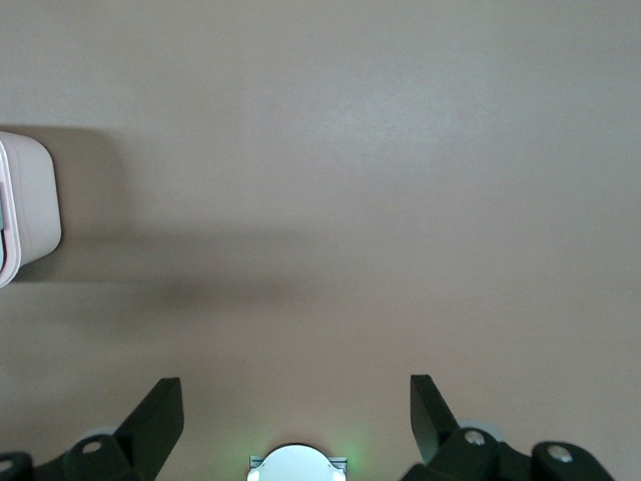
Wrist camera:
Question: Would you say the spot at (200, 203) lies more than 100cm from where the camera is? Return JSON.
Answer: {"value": false}

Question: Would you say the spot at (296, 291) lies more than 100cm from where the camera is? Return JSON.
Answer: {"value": false}

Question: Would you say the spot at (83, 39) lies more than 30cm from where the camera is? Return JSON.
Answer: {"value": true}

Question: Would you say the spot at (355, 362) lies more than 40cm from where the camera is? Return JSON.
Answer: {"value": true}

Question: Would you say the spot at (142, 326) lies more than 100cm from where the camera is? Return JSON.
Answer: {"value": false}

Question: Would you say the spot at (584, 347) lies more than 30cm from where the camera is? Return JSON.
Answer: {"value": true}

